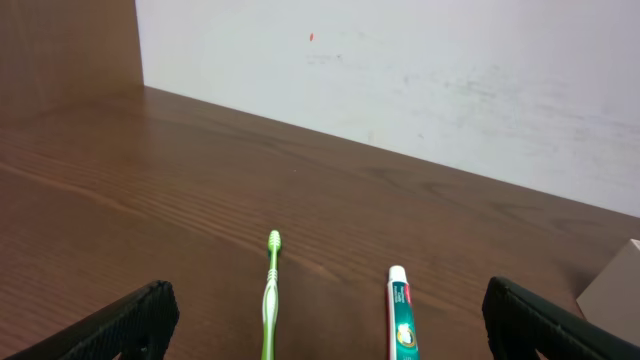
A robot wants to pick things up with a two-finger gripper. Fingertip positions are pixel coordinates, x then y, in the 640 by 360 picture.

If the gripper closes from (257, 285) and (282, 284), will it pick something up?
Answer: Yes

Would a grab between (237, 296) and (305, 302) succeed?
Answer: Yes

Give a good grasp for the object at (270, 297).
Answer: [[256, 278], [286, 280]]

